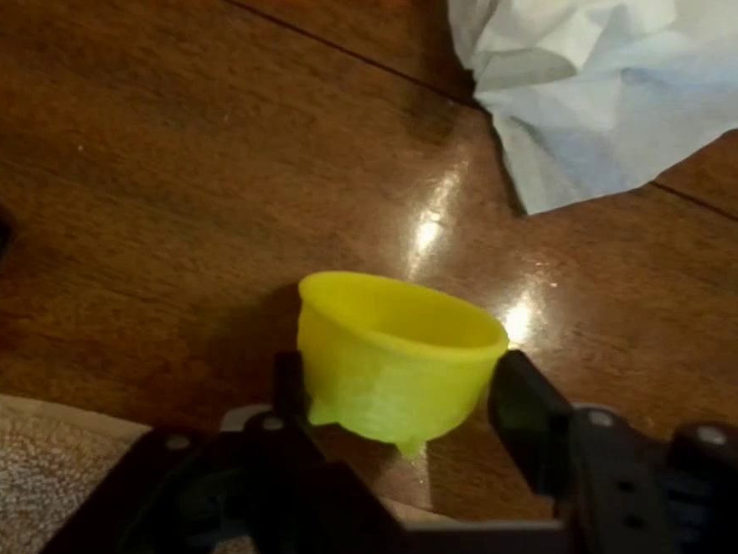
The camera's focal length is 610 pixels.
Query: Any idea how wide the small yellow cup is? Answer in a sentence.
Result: The span of the small yellow cup from edge to edge is 0.049 m.
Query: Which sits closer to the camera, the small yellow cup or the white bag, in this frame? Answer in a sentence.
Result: Looking at the small yellow cup and the white bag, the camera sits closer to the small yellow cup.
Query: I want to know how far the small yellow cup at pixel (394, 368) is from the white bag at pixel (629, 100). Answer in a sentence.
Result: The small yellow cup and the white bag are 0.143 m apart.
